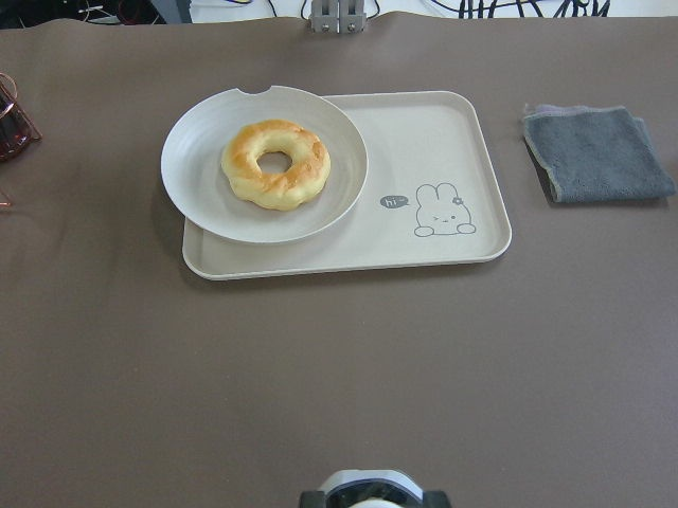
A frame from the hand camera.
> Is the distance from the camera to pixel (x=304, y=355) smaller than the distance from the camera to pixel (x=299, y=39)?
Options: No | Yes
Yes
